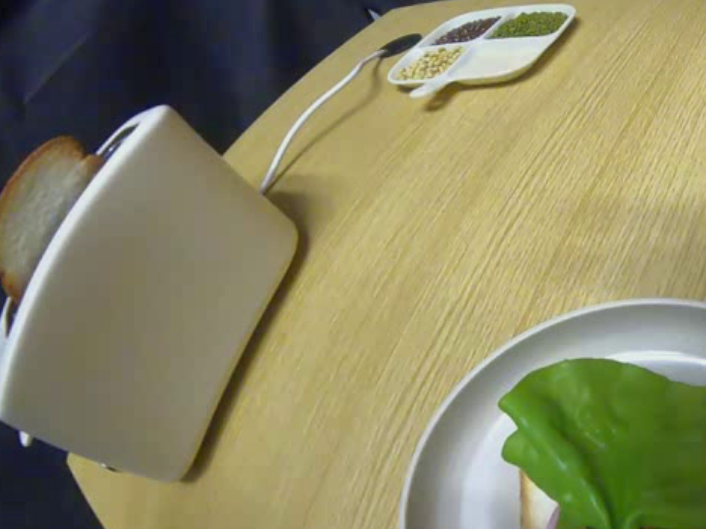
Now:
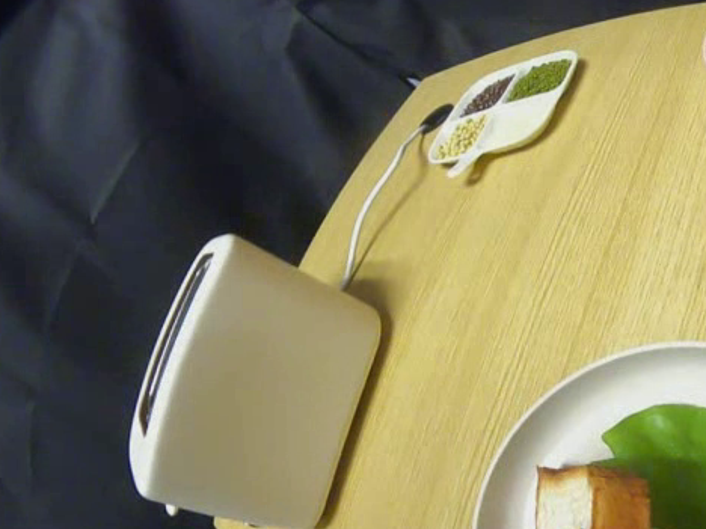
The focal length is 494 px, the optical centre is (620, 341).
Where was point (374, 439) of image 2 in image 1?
[268, 376]
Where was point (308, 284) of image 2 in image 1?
[231, 178]
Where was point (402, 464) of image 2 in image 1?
[299, 409]
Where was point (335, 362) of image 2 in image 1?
[242, 273]
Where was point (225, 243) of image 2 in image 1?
[153, 116]
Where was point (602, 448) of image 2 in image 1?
hidden
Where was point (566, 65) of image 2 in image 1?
[561, 17]
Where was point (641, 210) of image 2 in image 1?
[628, 165]
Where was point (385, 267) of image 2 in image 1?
[310, 182]
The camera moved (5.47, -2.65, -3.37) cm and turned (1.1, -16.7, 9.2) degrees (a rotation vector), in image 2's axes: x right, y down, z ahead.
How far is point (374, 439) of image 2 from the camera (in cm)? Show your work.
Same point in image 1: (268, 376)
Lens distortion: too large to triangulate
Estimated depth: about 33.8 cm
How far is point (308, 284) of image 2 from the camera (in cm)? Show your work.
Same point in image 1: (231, 178)
Lens distortion: too large to triangulate
Estimated depth: about 30.2 cm
